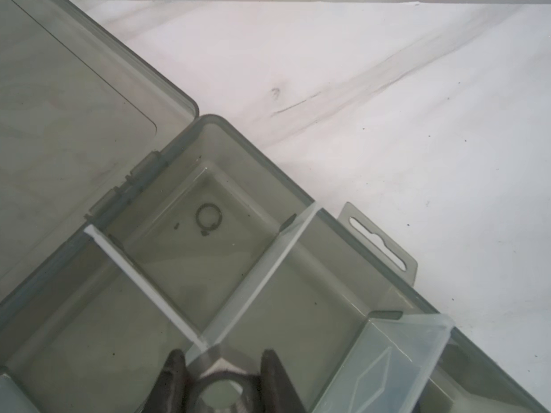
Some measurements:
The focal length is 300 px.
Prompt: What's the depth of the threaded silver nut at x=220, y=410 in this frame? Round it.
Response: 7 cm, roughly.

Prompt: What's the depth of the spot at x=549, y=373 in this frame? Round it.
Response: 20 cm, roughly.

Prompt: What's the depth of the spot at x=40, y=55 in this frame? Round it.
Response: 16 cm, roughly.

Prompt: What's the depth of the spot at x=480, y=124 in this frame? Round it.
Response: 25 cm, roughly.

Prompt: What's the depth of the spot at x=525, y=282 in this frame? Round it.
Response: 22 cm, roughly.

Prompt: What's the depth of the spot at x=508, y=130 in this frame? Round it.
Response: 25 cm, roughly.

